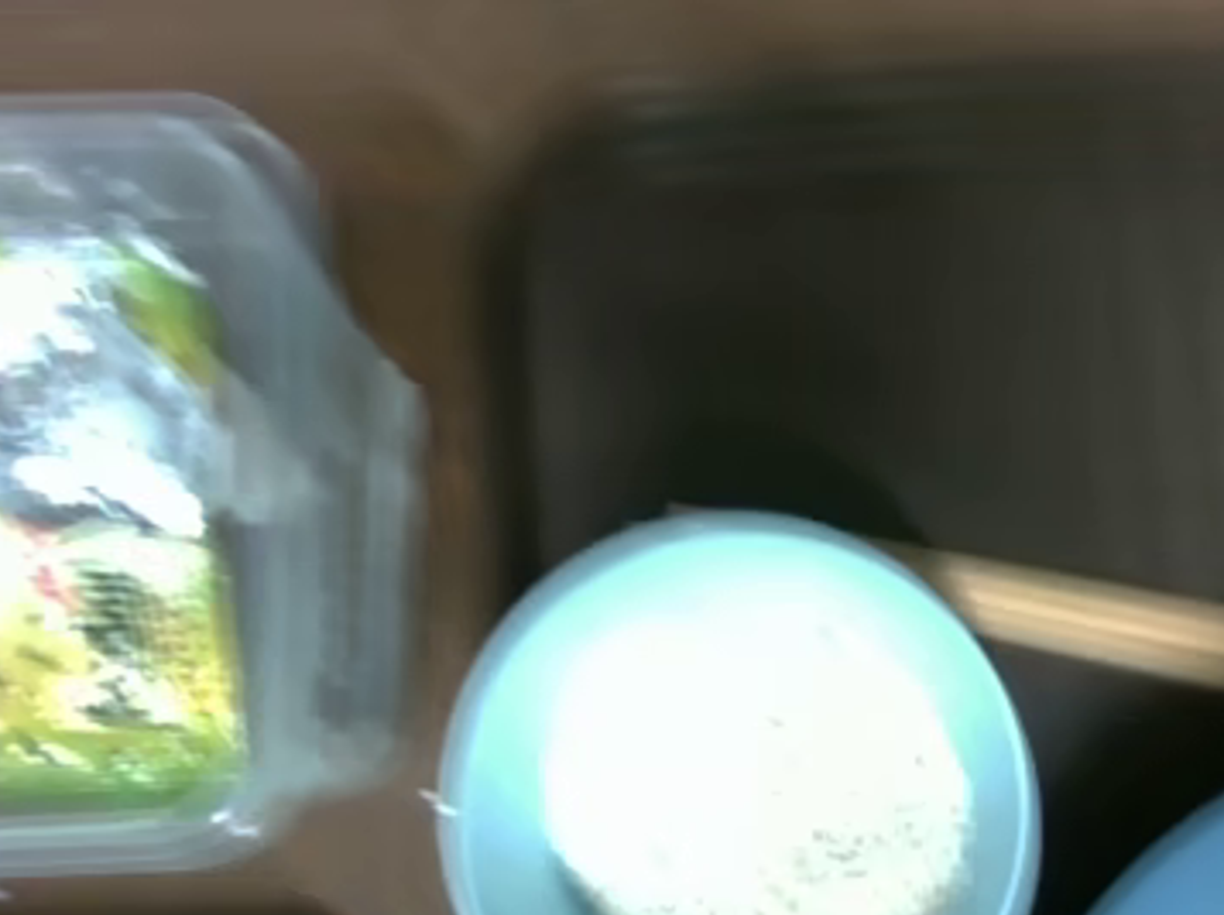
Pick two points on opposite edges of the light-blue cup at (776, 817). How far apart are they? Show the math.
Physical span ≈ 12.1 cm
Edges: (444, 817), (1037, 817)
Apparent span = 1037 − 444 = 593 px
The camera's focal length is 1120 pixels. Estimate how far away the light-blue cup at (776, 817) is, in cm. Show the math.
Distance = focal length × physical span / apparent span = 1120 × 12.1 / 593 = 22.9 cm
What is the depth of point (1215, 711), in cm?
27.4
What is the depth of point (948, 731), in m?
0.251
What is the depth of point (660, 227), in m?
0.290
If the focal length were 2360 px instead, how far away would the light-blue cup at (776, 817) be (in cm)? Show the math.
Distance = focal length × physical span / apparent span = 2360 × 12.1 / 593 = 48.2 cm
